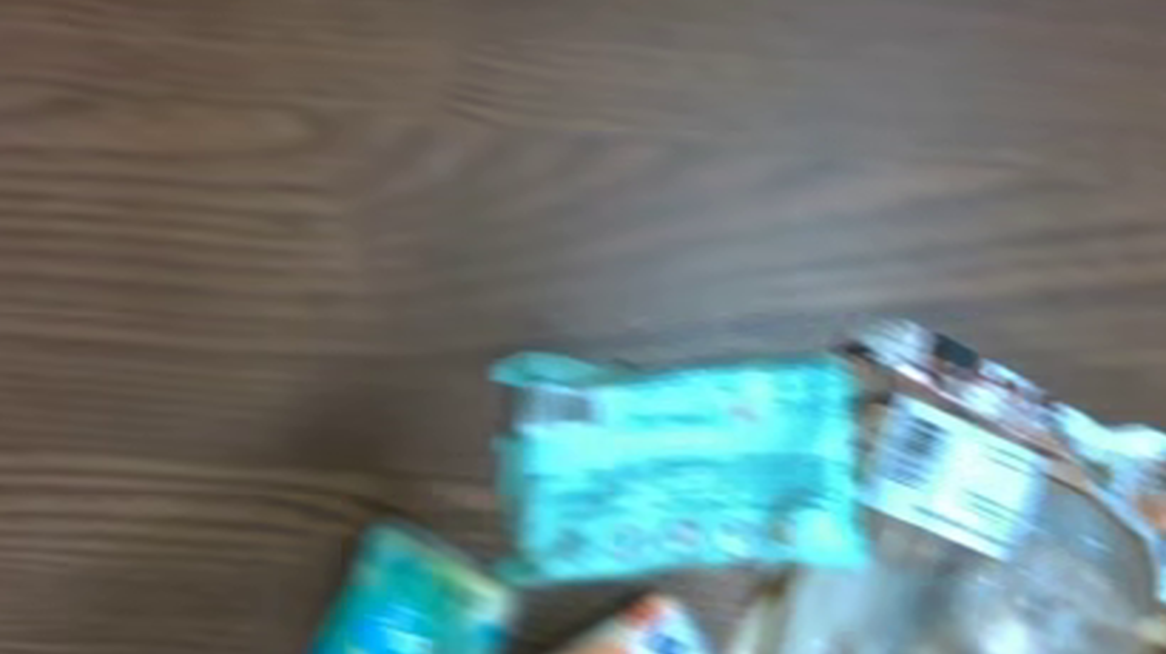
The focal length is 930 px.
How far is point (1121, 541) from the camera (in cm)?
29.8
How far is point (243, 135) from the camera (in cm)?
31.6
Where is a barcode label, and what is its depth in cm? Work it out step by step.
Pixel: (959, 479)
Edges: (879, 448), (1032, 510)
Size in the image = √((1032 − 879)² + (510 − 448)²) = 165 px
Real size ≈ 5.2 cm
Distance = focal length × real size / size in the image = 930 × 5.2 / 165 = 29.3 cm
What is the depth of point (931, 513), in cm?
29.9
